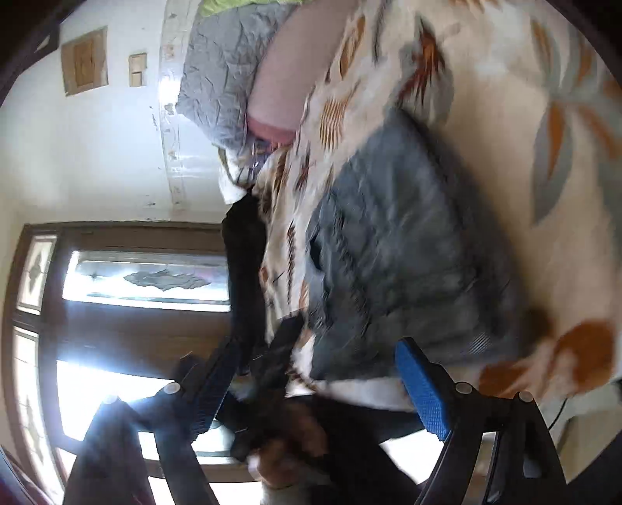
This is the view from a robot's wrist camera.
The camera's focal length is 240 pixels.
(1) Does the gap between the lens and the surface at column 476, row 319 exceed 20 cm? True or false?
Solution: False
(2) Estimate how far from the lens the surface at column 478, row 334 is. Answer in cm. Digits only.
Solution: 11
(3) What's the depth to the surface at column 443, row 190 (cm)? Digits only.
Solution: 13
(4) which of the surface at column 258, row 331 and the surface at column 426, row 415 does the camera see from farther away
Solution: surface at column 258, row 331
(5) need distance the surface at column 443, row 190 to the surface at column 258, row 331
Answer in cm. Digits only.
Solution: 75
